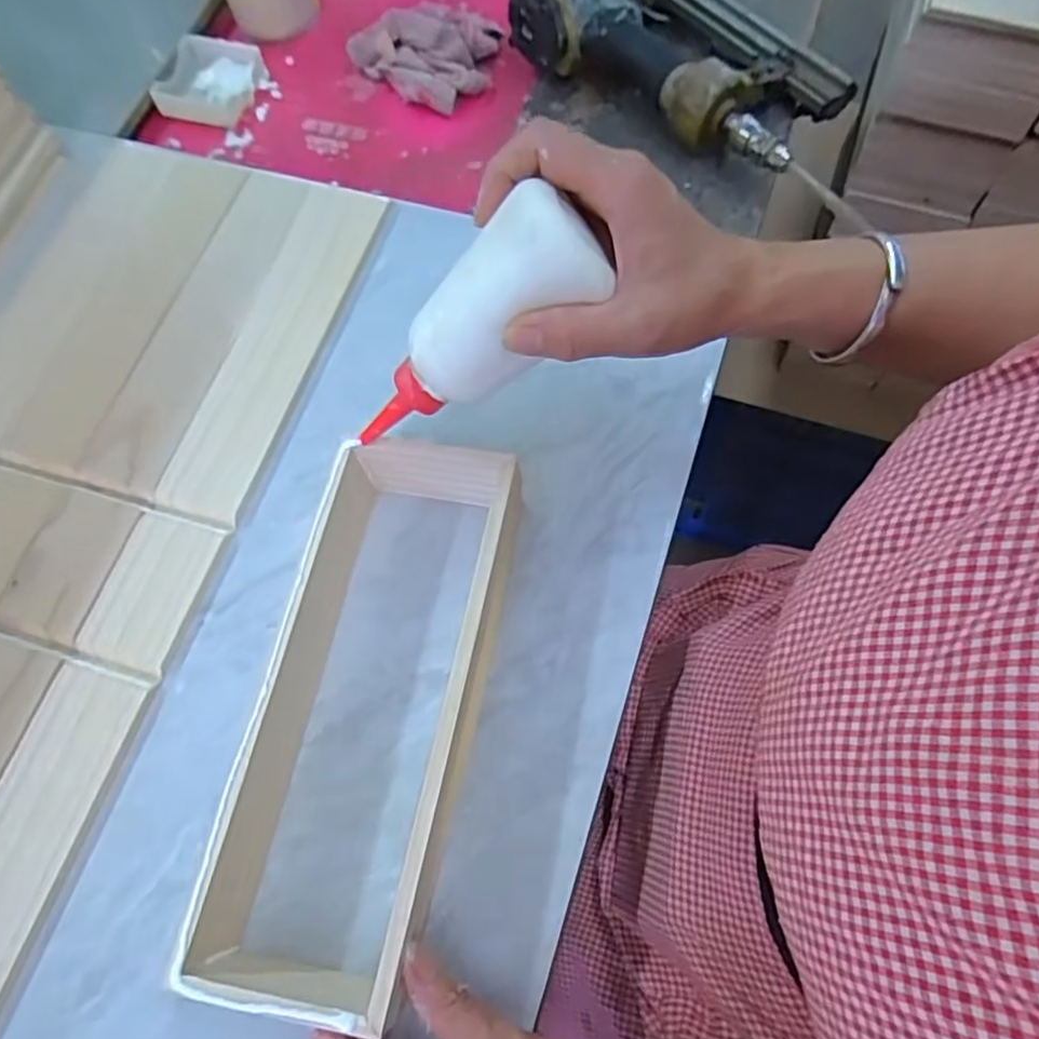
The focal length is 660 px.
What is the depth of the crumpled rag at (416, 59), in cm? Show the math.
Endpoints: (347, 52), (499, 52)
Real size ~ 12.4 cm
Size in the image = 499 - 347 = 152 px
Depth = focal length * real size / size in the image = 660 * 12.4 / 152 = 53.8 cm
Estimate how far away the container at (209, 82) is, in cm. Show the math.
Endpoints: (152, 84), (251, 105)
Real size ~ 8.7 cm
Size in the image = sqrt((251 - 152)**2 + (105 - 84)**2) = 101 px
Depth = focal length * real size / size in the image = 660 * 8.7 / 101 = 56.9 cm
